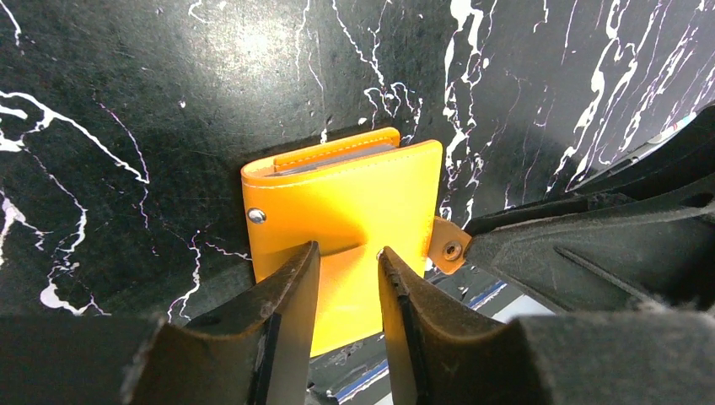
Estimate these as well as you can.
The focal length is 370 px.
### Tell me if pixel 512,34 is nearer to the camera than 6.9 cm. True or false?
false

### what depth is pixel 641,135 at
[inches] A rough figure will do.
I'd estimate 14 in.

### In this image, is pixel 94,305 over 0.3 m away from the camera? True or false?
false

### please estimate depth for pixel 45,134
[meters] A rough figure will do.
Its depth is about 0.09 m.

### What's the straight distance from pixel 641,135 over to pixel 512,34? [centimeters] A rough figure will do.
Somewhere around 29 cm.

